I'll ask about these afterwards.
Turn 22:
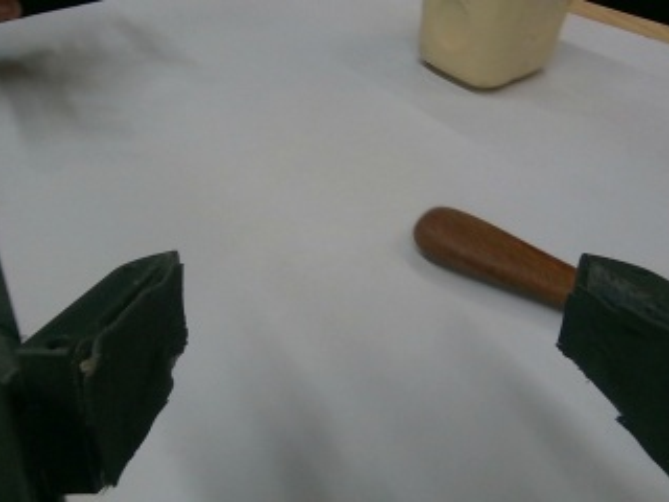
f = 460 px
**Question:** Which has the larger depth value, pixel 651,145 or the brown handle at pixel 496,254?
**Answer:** Pixel 651,145.

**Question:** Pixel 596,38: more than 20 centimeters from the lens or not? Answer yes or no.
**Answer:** Yes.

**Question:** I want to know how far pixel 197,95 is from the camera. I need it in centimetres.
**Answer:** Roughly 33.7 centimeters.

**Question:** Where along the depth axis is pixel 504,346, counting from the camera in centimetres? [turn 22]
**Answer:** Roughly 19.0 centimeters.

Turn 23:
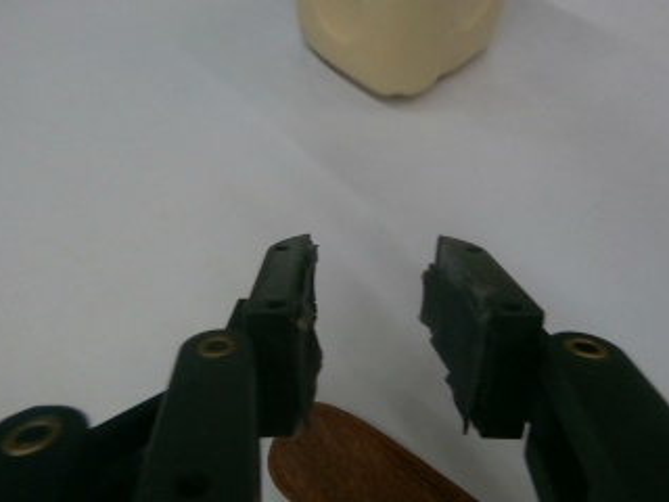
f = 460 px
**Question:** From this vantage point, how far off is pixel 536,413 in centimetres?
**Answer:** Roughly 7.5 centimeters.

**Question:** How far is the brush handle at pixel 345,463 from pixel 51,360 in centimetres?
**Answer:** Roughly 11.4 centimeters.

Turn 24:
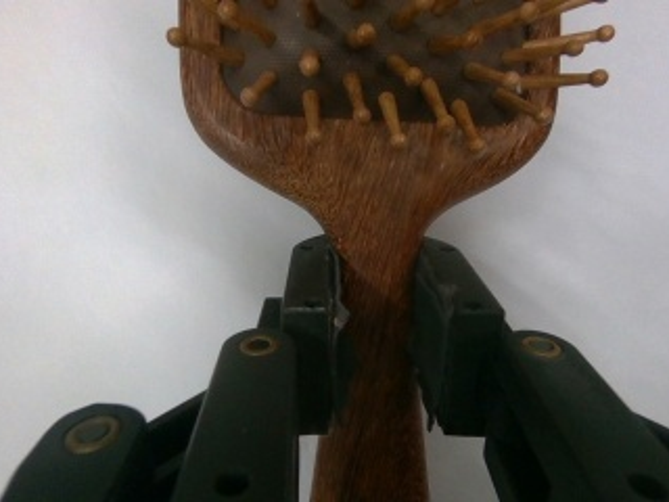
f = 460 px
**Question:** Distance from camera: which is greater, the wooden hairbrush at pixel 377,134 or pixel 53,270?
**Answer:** Pixel 53,270.

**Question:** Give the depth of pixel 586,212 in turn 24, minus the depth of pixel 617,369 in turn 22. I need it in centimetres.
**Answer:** 6.3 centimeters.

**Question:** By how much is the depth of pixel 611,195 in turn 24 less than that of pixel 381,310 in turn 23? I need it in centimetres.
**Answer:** 2.8 centimeters.

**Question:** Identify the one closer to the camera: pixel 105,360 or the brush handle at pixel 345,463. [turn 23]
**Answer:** The brush handle at pixel 345,463.

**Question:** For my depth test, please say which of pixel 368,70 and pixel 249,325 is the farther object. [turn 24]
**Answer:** Pixel 249,325.

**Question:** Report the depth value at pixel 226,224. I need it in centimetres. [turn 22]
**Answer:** Roughly 24.3 centimeters.

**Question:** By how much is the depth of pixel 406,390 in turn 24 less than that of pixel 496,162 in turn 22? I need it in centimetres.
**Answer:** 19.0 centimeters.

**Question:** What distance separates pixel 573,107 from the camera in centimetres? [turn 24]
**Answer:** Roughly 14.5 centimeters.

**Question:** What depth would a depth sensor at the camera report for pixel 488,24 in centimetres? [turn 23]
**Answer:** Roughly 21.5 centimeters.

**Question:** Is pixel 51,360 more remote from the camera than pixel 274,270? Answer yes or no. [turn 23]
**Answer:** Yes.

